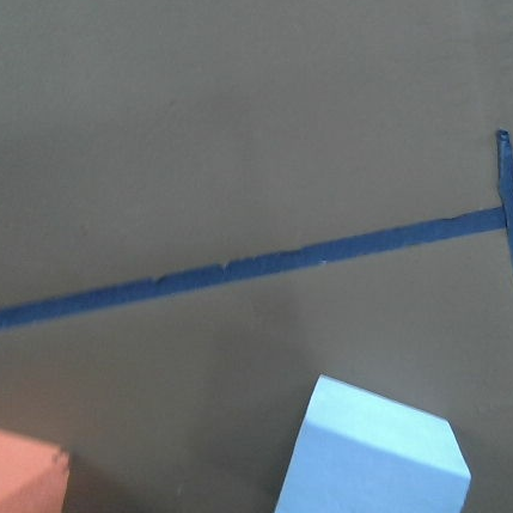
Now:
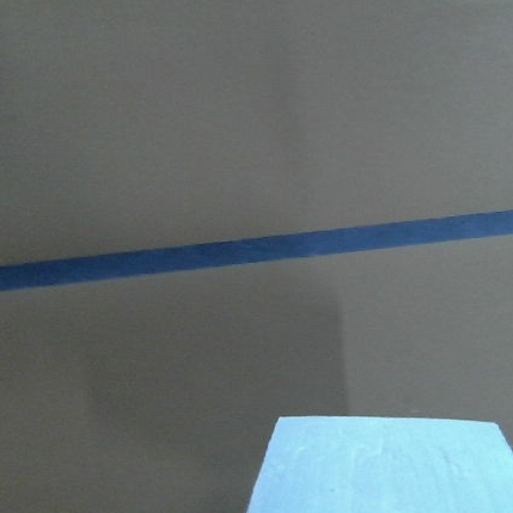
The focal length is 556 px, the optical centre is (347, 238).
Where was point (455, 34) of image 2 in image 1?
out of view
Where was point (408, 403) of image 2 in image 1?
out of view
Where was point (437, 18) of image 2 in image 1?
out of view
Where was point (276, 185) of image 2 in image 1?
out of view
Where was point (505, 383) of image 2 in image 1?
out of view
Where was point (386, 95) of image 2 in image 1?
out of view
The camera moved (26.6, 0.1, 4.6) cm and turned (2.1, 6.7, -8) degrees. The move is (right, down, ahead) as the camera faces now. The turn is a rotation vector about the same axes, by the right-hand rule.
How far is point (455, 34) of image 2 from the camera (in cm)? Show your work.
Match in image 1: out of view, so can't triangulate
Depth ≈ 23.6 cm
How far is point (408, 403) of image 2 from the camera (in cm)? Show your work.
Match in image 1: out of view, so can't triangulate
Depth ≈ 22.9 cm
